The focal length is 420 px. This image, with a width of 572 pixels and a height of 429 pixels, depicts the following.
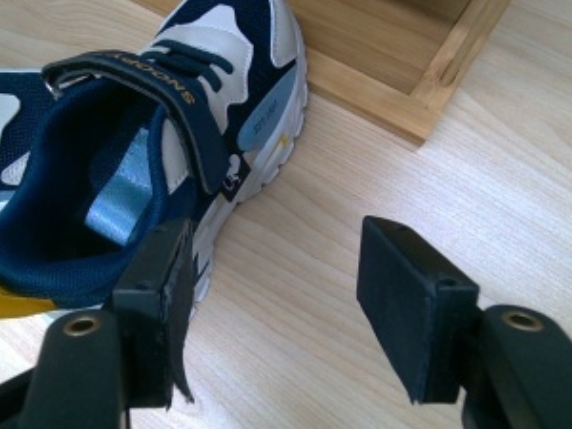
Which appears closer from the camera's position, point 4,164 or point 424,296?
point 424,296

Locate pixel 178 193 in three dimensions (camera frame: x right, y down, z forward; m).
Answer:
(-0.041, -0.008, 0.156)

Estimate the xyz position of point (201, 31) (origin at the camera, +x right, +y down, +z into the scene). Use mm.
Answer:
(-43, -92, 206)

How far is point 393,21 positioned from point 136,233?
20.7 cm

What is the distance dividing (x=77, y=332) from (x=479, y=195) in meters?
0.23

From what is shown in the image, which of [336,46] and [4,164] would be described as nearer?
[4,164]

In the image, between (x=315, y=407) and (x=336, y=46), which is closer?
(x=315, y=407)

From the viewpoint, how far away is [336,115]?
253mm

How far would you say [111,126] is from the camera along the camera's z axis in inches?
7.56

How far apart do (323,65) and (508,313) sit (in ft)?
0.68

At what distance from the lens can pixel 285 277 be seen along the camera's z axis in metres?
0.23

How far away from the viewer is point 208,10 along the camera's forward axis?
0.21 meters

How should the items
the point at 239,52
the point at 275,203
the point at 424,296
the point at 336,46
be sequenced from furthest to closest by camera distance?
the point at 336,46, the point at 275,203, the point at 239,52, the point at 424,296

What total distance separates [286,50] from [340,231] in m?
0.10

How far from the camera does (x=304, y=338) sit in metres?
0.22

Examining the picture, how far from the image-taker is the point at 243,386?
0.21 meters

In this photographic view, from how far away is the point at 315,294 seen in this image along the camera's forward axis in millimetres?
224

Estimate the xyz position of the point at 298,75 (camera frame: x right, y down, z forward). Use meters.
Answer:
(0.006, -0.077, 0.231)

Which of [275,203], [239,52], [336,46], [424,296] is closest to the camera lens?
[424,296]

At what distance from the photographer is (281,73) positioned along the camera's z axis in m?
0.21

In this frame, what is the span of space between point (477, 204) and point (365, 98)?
0.281 ft

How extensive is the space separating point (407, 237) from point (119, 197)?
0.13 metres

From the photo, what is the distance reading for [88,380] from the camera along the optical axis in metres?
0.05
